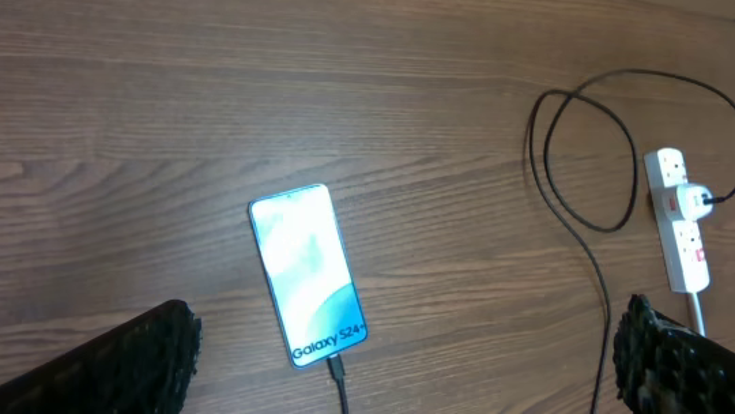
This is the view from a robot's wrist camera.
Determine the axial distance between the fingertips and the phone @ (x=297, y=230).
~11.0 inches

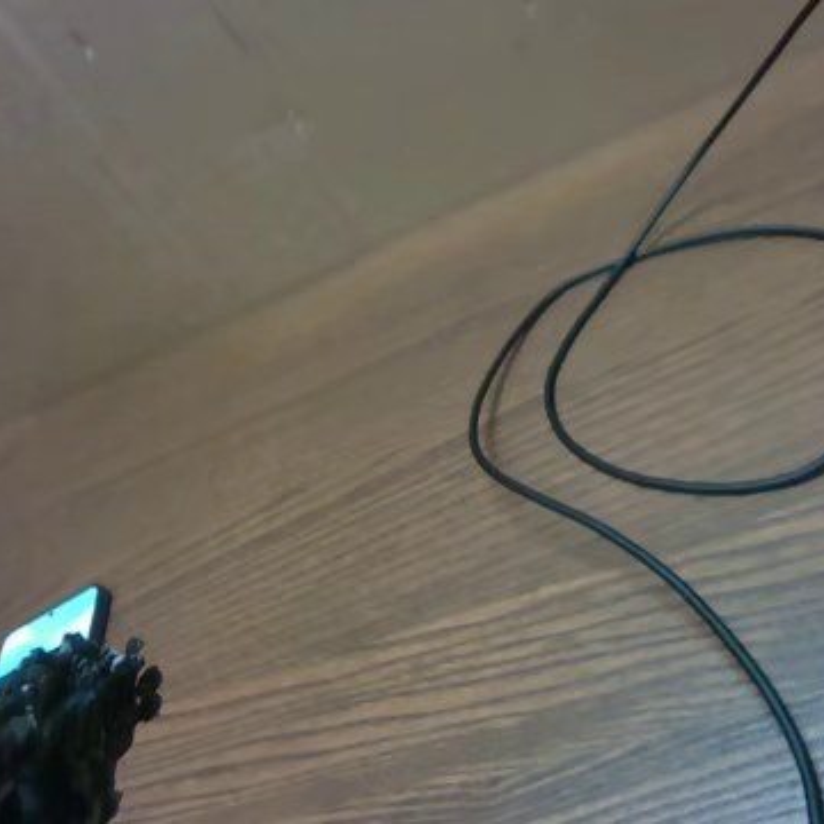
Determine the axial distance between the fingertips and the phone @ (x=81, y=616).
~10.7 inches

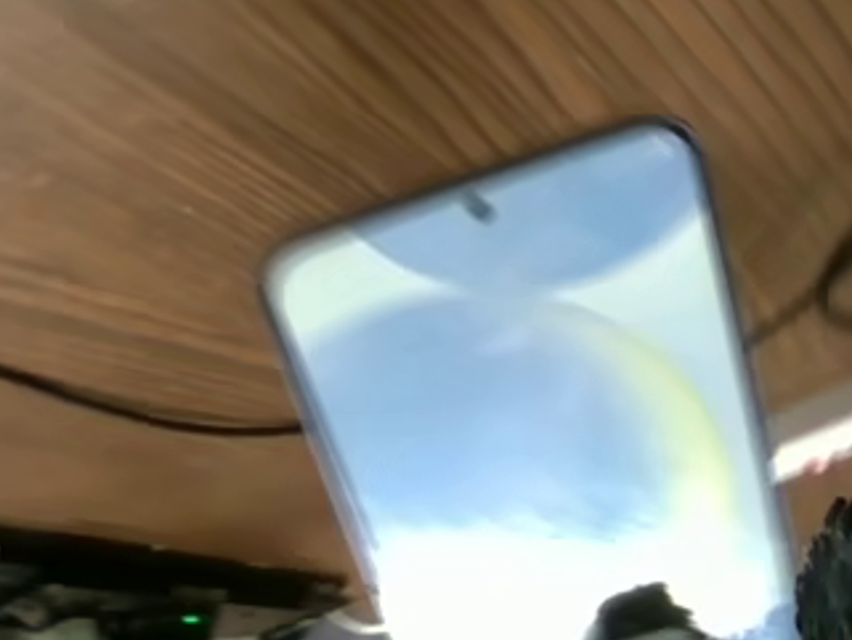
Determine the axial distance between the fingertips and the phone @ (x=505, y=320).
~2.0 inches

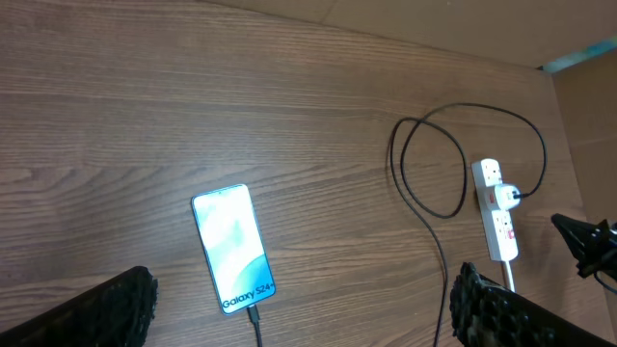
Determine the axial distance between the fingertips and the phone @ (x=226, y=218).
~10.9 inches

